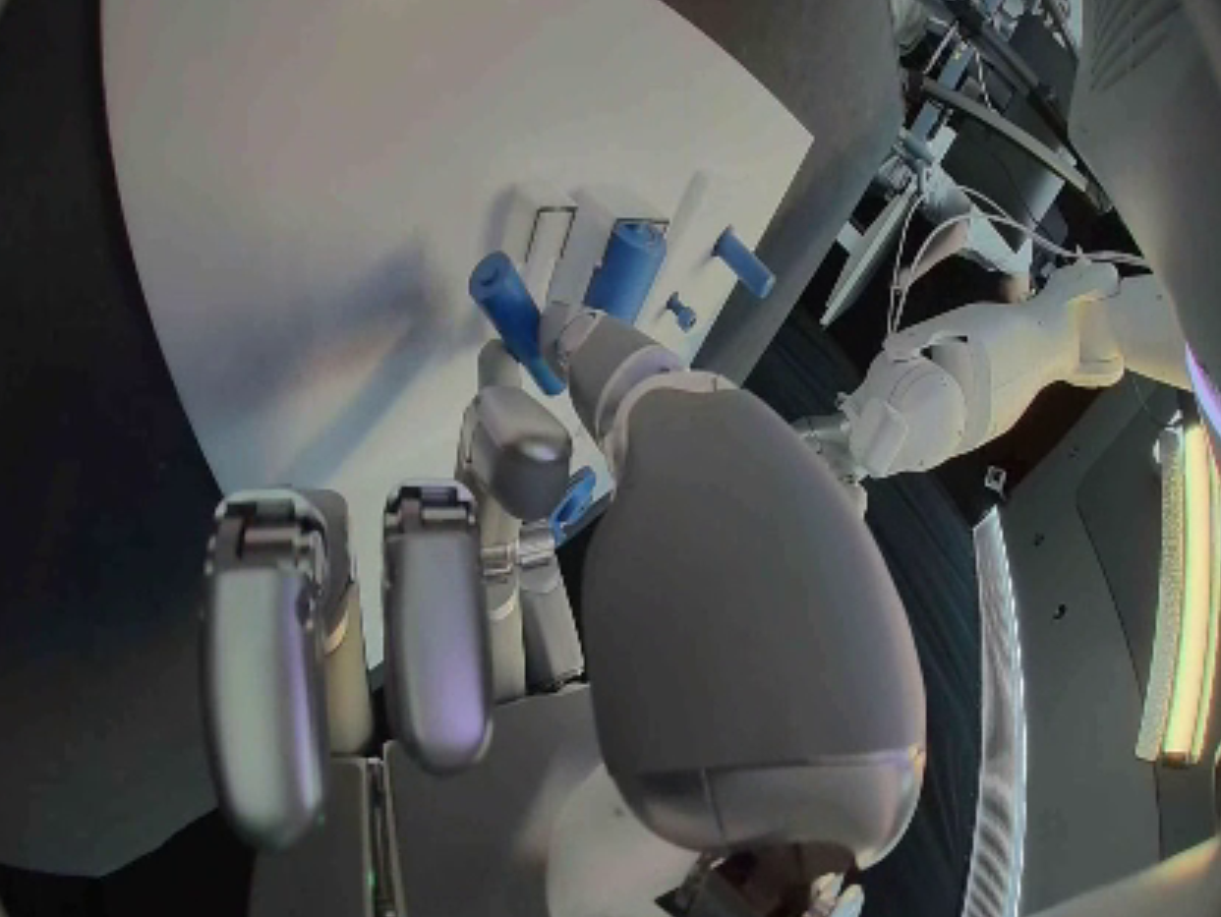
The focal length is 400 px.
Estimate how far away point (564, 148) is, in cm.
12.7
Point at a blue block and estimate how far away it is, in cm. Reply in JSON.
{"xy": [626, 269], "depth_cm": 15.2}
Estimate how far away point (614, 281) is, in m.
0.156
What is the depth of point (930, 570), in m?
1.531
